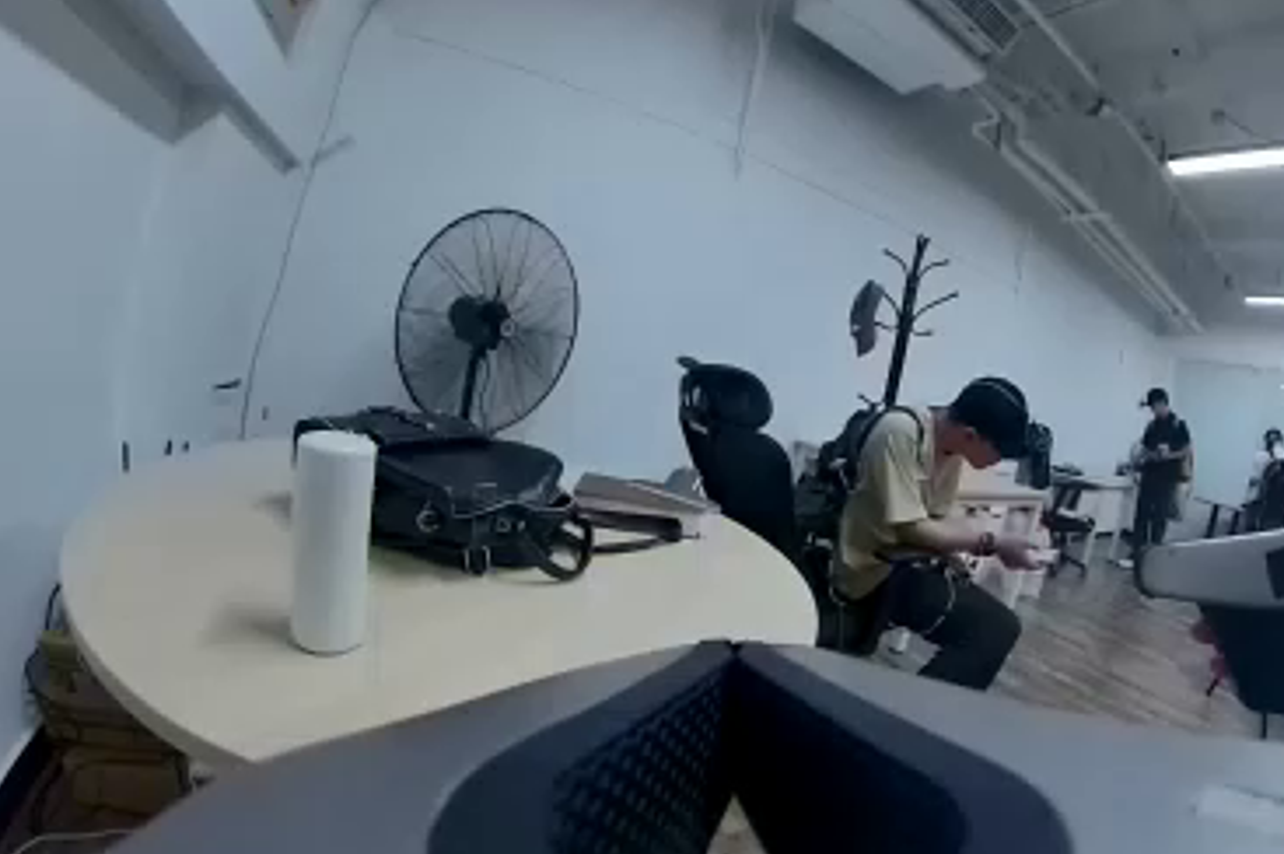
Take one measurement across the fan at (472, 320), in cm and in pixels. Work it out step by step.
True span ~ 60.1 cm
Edge pixels: (397, 320), (575, 320)
Apparent span = 575 - 397 = 178 px
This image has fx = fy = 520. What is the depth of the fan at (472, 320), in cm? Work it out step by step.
Depth = focal length * true span / apparent span = 520 * 60.1 / 178 = 175.6 cm
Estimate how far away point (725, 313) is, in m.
2.469
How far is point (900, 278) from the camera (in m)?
3.022
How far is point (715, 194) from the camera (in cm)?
238.1
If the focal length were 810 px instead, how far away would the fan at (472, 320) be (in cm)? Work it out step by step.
Depth = focal length * true span / apparent span = 810 * 60.1 / 178 = 273.5 cm
